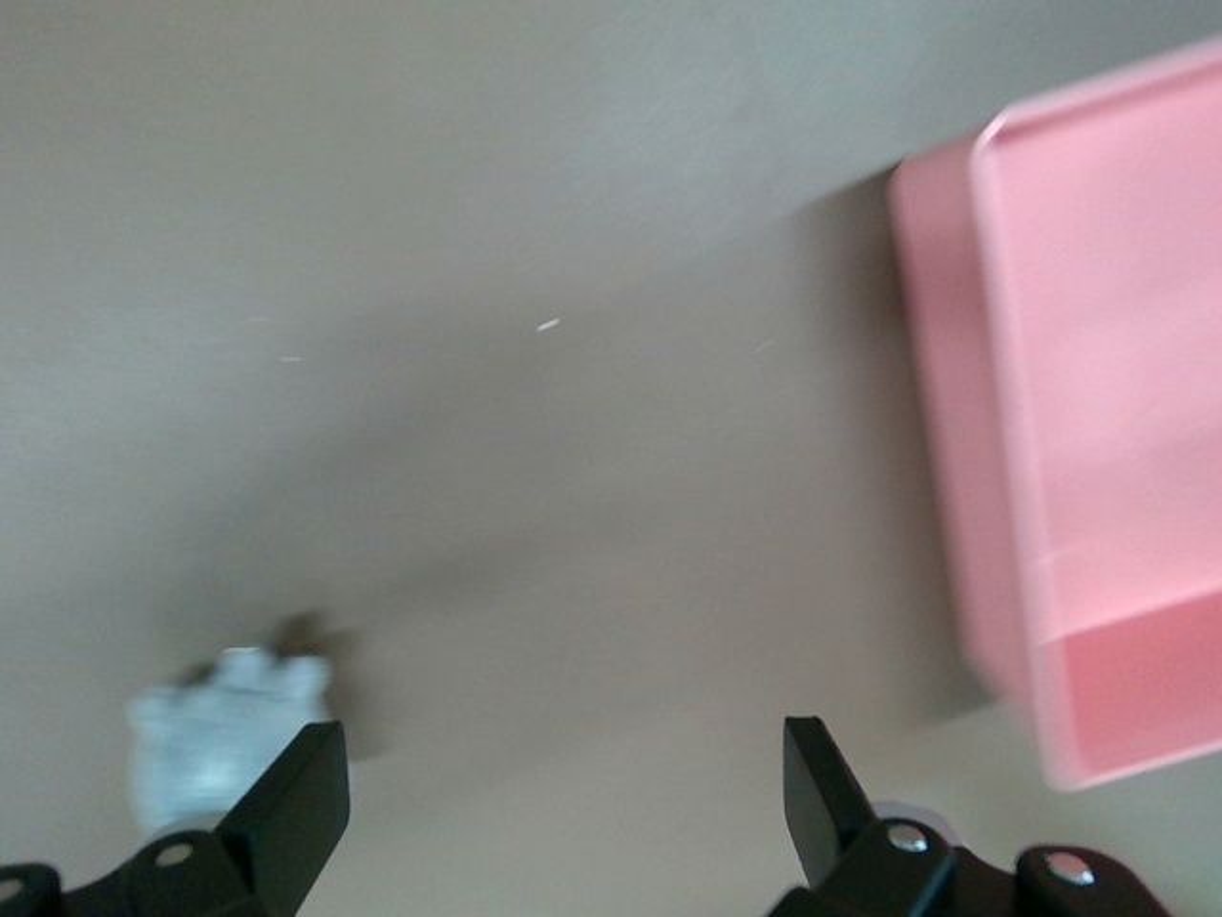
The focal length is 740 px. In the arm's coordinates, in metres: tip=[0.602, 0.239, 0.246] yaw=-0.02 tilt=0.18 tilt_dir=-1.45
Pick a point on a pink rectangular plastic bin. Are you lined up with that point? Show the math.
Pink rectangular plastic bin: at (1058, 234)
Where the gripper would land: (577, 441)
Gap right in the picture ≈ 0.252 m
Gap up in the picture ≈ 0.104 m
Picture right, in the arm's axes = (cos(yaw), sin(yaw)) = (cos(-0.02), sin(-0.02)) = (1.000, -0.020)
Picture up, in the arm's axes = (-sin(yaw), cos(yaw)) = (0.020, 1.000)
Move = gap right × picture right + gap up × picture up = 0.252 × (1.000, -0.020) + 0.104 × (0.020, 1.000) = (0.254, 0.099) m
Target = tip + move = (0.602, 0.239) + (0.254, 0.099) = (0.856, 0.338) m
Length of the move = √(0.254² + 0.099²) = 0.273 m
Lined up (within 0.02 m)? 0.273 ≥ 0.02, so no
